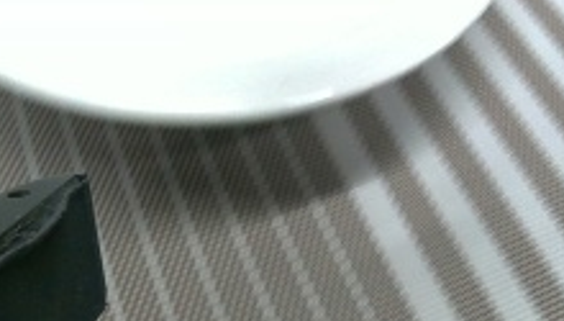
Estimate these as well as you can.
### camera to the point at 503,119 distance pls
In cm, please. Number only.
19.1

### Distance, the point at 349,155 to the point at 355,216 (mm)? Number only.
23

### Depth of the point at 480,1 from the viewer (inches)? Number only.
6.7

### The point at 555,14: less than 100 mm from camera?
no

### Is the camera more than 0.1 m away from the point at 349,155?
yes

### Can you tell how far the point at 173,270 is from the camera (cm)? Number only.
16.4

